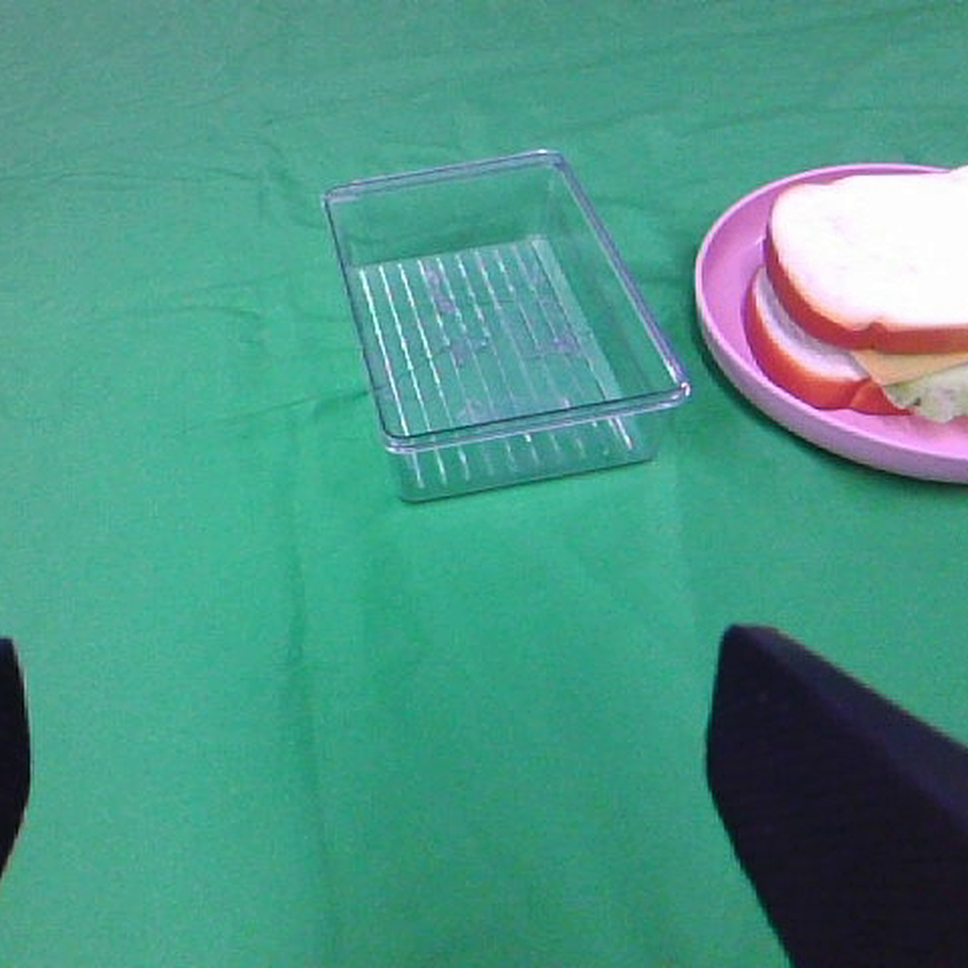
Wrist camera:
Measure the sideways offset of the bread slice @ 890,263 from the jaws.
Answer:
From here, 240 mm right.
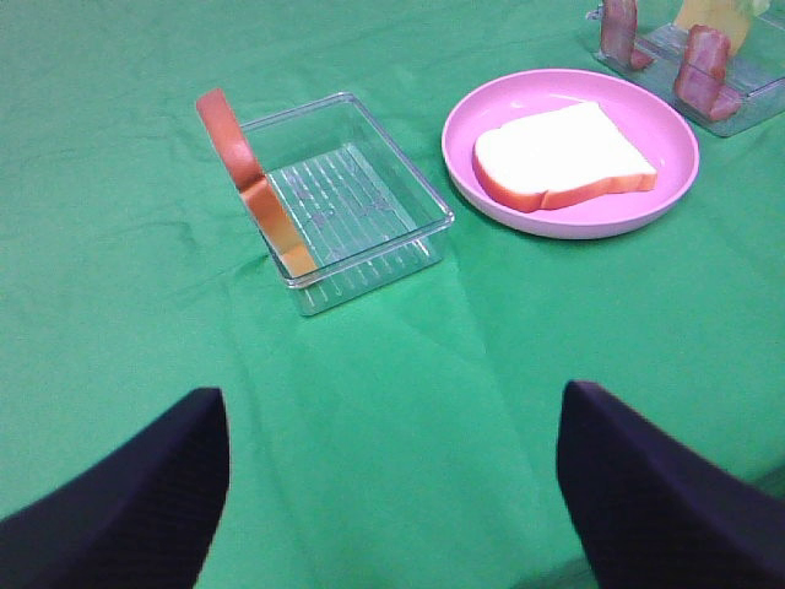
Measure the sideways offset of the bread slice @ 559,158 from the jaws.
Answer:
From here, 147 mm right.
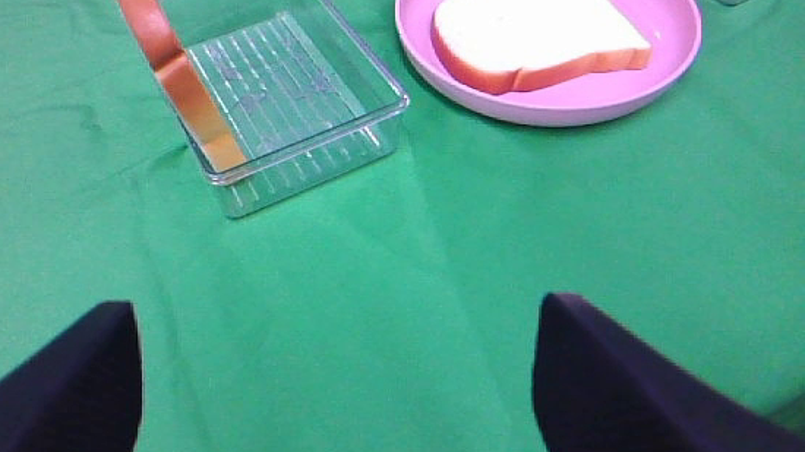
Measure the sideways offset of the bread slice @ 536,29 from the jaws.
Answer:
From here, 148 mm right.
